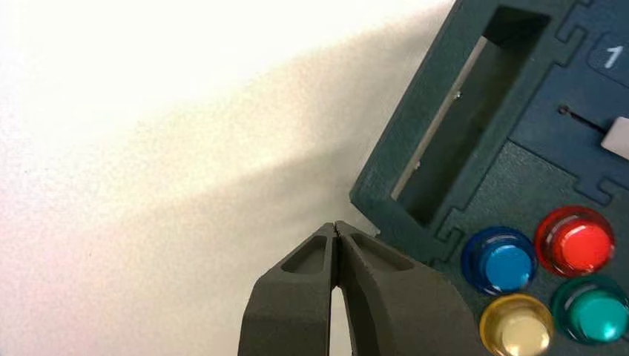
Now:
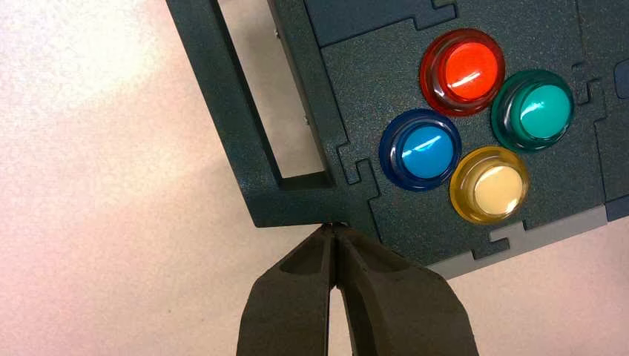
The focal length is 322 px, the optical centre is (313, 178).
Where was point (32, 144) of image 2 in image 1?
[275, 142]
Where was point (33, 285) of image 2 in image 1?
[246, 262]
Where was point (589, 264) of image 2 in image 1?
out of view
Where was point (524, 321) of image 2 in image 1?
out of view
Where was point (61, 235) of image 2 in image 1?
[278, 222]
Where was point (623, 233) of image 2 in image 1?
out of view
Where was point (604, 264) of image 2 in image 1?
out of view
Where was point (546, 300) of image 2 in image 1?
out of view
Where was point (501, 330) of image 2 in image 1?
out of view
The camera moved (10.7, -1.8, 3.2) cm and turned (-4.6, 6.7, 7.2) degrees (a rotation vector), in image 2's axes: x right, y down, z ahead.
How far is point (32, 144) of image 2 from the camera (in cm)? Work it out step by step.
In image 1: (275, 142)
Lens distortion: small
With the camera's turn undone = (275, 142) rotated by (4.6, -6.7, -7.2) degrees = (229, 122)
Parallax in x = 229 - 32 = 197 px
Pixels from centre = 229 - 313 = -84 px
Depth = (focal length * move right - pixels from centre * move ahead) / parallax = (322 * 10.7 - (-84) * 3.2) / 197 = (3445.4 - (-268.8)) / 197 = 3714.2 / 197 = 18.9 cm
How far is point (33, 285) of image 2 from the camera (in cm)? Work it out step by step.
In image 1: (246, 262)
Lens distortion: small
With the camera's turn undone = (246, 262) rotated by (4.6, -6.7, -7.2) degrees = (217, 247)
Parallax in x = 217 - 33 = 184 px
Pixels from centre = 217 - 313 = -96 px
Depth = (focal length * move right - pixels from centre * move ahead) / parallax = (322 * 10.7 - (-96) * 3.2) / 184 = (3445.4 - (-307.2)) / 184 = 3752.6 / 184 = 20.4 cm
